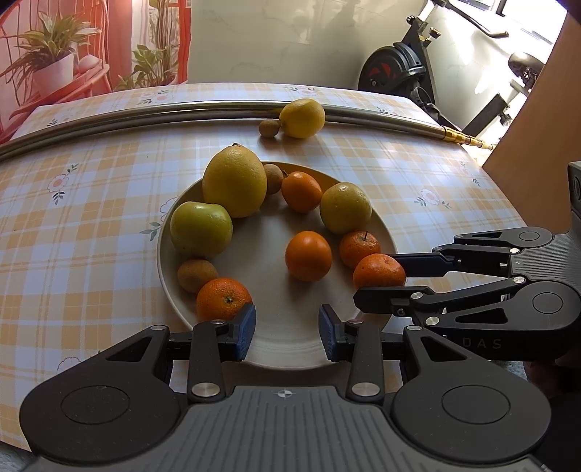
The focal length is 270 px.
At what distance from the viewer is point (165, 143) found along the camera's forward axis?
0.995 ft

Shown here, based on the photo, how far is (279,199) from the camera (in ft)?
0.88

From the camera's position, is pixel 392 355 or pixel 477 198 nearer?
pixel 392 355

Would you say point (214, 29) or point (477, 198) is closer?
point (477, 198)

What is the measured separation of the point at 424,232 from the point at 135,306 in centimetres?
30.6

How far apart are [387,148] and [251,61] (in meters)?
1.21

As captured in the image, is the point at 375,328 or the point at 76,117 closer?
the point at 375,328

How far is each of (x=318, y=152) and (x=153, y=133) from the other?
22.4cm

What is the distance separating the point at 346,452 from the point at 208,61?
1.52 metres

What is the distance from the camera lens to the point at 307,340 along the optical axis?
7.50 inches

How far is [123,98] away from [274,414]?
1.719ft

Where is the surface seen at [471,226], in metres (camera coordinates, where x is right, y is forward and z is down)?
(0.265, 0.319, -0.027)

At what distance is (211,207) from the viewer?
196mm

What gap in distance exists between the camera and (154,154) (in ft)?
0.95

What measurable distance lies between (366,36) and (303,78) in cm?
47.7

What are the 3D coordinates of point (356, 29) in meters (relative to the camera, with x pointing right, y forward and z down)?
(0.407, 1.147, -1.232)

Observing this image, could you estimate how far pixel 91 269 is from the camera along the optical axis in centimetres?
19.2

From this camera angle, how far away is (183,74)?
3.356ft

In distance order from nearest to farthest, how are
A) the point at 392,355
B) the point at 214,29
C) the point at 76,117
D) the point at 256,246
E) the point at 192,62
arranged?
the point at 392,355, the point at 256,246, the point at 76,117, the point at 214,29, the point at 192,62

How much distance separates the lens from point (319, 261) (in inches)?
7.79

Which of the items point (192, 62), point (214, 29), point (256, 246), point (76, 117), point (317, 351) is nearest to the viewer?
point (317, 351)

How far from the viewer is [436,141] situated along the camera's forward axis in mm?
457

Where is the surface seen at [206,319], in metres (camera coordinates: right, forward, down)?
(-0.050, 0.164, 0.047)
